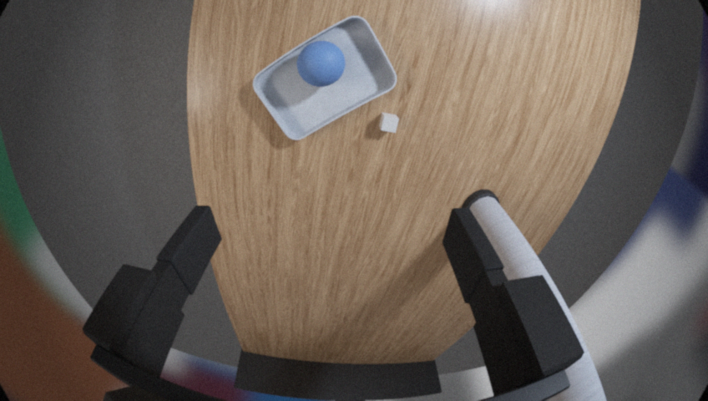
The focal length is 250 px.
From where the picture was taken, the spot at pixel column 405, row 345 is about 35.5 in away.
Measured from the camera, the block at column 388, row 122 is 14.5 in away.
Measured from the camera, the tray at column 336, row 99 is 14.4 in away.
